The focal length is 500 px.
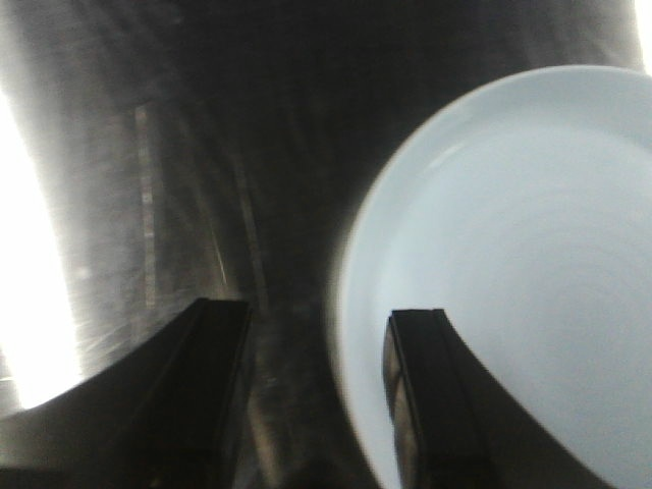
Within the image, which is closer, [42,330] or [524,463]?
[524,463]

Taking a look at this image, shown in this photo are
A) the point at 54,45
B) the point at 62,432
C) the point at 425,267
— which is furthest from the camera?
the point at 54,45

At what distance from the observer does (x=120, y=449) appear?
6.2 centimetres

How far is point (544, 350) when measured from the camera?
17.8 centimetres

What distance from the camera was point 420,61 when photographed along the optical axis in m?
0.206

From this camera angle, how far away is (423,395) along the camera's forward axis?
80 mm

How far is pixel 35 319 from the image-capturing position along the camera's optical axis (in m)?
0.181

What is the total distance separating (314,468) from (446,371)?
0.113 meters

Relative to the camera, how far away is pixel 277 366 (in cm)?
18.3

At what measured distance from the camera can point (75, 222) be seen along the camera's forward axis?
0.188 m

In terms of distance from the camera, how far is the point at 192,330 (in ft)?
0.305

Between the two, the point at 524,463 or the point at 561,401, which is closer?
the point at 524,463

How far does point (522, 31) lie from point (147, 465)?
0.677ft

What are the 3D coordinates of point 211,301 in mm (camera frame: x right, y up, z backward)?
(-21, -17, -104)

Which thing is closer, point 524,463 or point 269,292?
point 524,463

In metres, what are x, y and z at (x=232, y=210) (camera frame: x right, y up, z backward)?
(-0.031, 0.004, -0.192)

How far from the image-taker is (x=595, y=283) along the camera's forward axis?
0.180 meters

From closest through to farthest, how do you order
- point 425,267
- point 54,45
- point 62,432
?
point 62,432, point 425,267, point 54,45

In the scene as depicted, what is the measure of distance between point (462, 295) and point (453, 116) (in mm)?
64

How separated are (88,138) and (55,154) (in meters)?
0.013

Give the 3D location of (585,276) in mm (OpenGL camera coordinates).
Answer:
(95, -20, -179)

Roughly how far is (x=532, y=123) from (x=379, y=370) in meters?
0.104

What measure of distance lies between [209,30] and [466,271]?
13.7 centimetres
